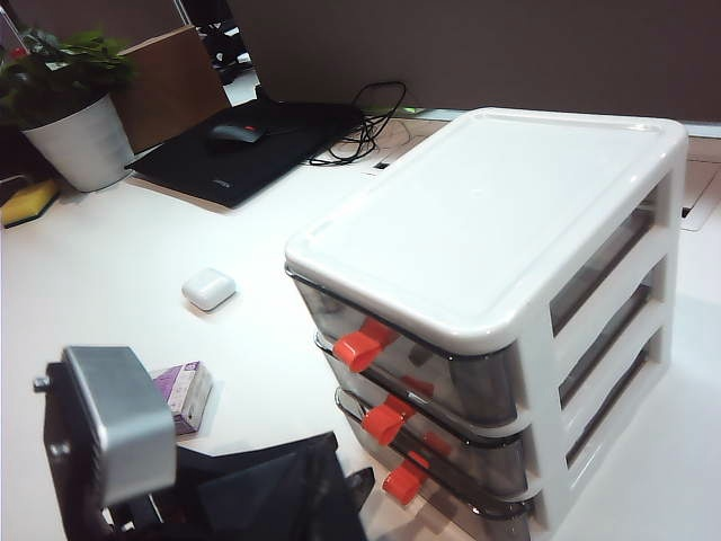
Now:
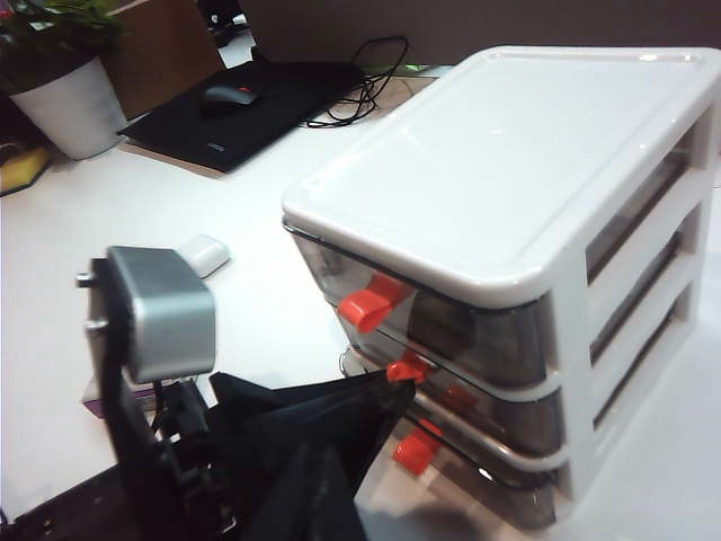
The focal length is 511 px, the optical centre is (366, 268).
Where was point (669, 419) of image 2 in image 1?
[642, 455]
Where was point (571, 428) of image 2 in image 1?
[544, 463]
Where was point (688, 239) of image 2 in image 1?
[657, 288]
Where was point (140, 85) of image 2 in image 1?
[149, 121]
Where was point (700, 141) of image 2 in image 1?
[662, 202]
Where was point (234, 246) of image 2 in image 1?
[240, 279]
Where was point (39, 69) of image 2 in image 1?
[53, 106]
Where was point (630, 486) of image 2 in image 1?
[604, 518]
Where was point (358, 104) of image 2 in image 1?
[359, 143]
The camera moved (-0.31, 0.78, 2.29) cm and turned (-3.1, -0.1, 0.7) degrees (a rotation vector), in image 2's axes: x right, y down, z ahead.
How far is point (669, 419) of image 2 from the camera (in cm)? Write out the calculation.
Match in image 1: (642, 455)
Lens distortion: small
Without the rotation = (642, 455) rotated by (3.1, 0.1, -0.7) degrees = (640, 421)
Disparity in x = 640 - 669 = -29 px
Pixels from centre = 640 - 366 = 274 px
Depth = (focal length * move right - pixels from centre * move ahead) / disparity = (511 * (-0.31) - 274 * 2.29) / (-29) = (-158.41 - 627.46) / (-29) = -785.87 / (-29) = 27.1 cm
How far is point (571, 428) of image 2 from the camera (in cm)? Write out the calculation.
Match in image 1: (544, 463)
Lens distortion: small
Without the rotation = (544, 463) rotated by (3.1, 0.1, -0.7) degrees = (544, 430)
Disparity in x = 544 - 571 = -27 px
Pixels from centre = 544 - 366 = 178 px
Depth = (focal length * move right - pixels from centre * move ahead) / disparity = (511 * (-0.31) - 178 * 2.29) / (-27) = (-158.41 - 407.62) / (-27) = -566.03 / (-27) = 21.0 cm
